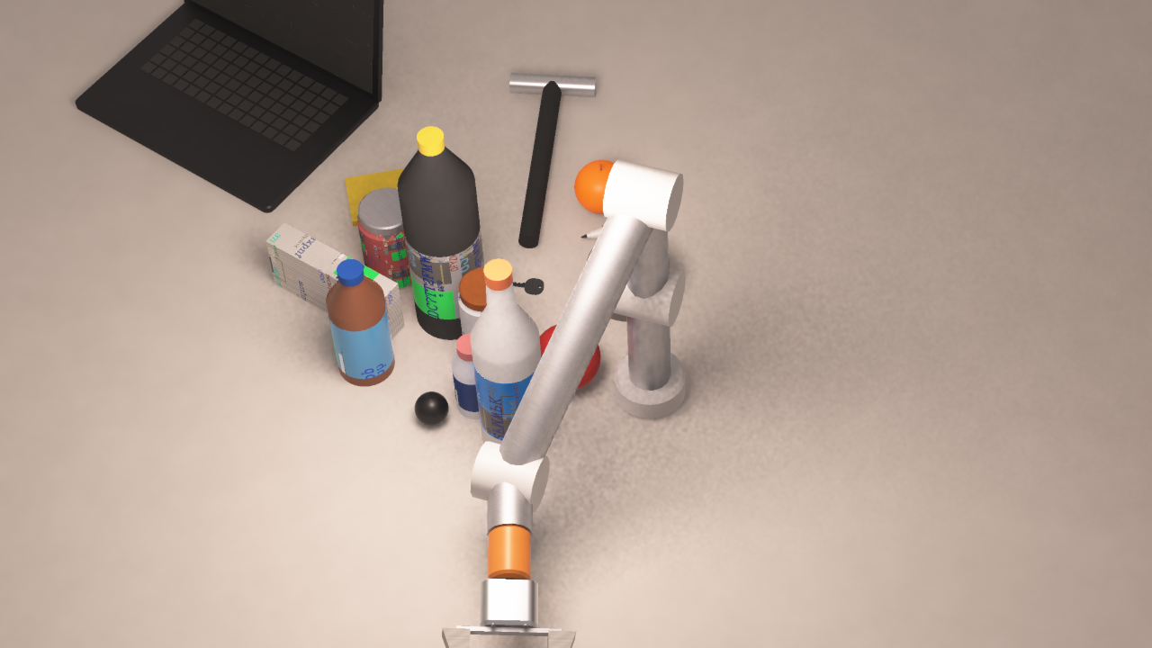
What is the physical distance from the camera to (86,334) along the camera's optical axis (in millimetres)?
2906

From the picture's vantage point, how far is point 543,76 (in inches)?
122.21

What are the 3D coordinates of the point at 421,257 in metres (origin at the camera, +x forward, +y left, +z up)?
(2.767, 0.177, 0.076)

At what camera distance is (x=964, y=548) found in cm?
267.0

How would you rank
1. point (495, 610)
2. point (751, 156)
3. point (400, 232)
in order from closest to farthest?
point (495, 610), point (400, 232), point (751, 156)

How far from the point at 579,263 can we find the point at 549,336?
18.2 centimetres

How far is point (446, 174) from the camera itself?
105.58 inches

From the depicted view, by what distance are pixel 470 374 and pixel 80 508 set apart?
0.470 m

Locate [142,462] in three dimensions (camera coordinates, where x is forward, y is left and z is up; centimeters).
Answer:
(278.7, 50.1, -16.0)

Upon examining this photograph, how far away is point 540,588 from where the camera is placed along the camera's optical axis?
2660 mm

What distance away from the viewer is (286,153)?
3.059 metres

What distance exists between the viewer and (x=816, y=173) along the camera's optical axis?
9.902 feet

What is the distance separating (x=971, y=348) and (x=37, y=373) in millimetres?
1108

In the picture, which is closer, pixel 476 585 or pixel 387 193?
pixel 476 585

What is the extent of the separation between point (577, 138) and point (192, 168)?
19.26 inches

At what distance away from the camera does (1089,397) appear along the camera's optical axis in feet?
9.152

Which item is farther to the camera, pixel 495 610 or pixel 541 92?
pixel 541 92
